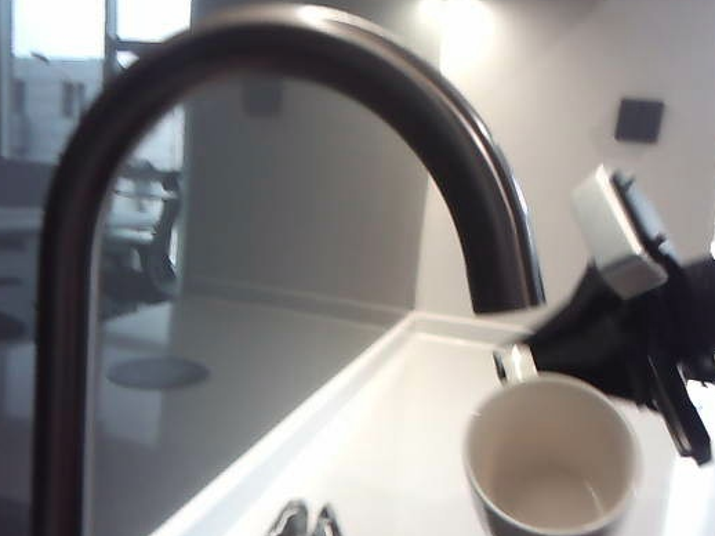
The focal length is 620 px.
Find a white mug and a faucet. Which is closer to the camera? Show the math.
White mug: at (551, 451), depth ≈ 34.8 cm
Faucet: at (327, 46), depth ≈ 20.5 cm
Compare the depths: 20.5 < 34.8
Answer: faucet
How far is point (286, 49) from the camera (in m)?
0.209
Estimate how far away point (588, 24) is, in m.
1.246
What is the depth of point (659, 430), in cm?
98.9
